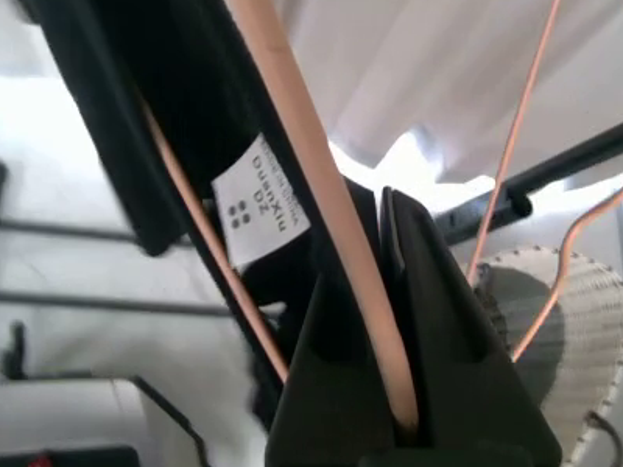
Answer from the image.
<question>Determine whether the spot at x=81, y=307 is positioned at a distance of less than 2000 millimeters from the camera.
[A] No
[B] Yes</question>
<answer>B</answer>
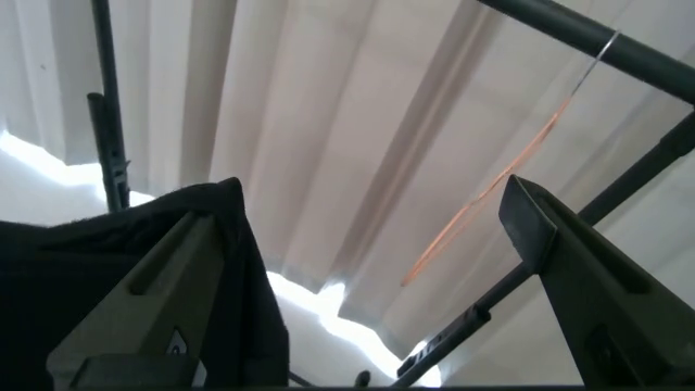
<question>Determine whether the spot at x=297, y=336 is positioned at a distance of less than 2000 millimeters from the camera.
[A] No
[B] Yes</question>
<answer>B</answer>
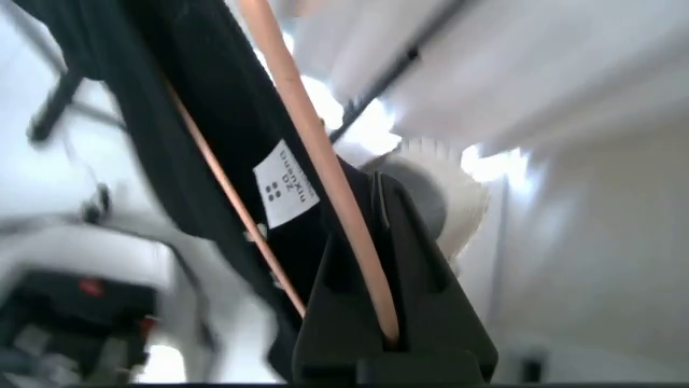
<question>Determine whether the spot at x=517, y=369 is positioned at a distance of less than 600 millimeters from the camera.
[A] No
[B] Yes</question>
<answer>A</answer>
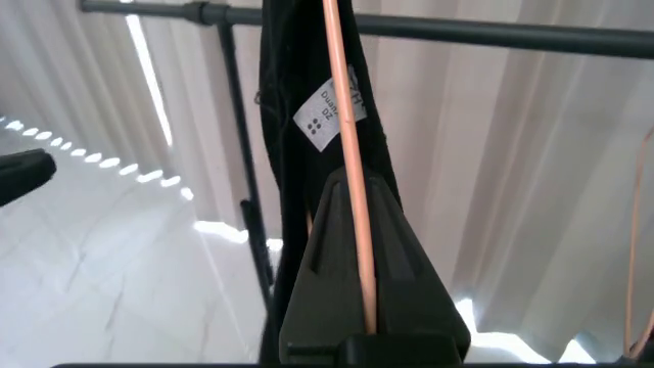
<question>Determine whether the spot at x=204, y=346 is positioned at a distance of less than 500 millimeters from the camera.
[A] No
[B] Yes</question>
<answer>A</answer>
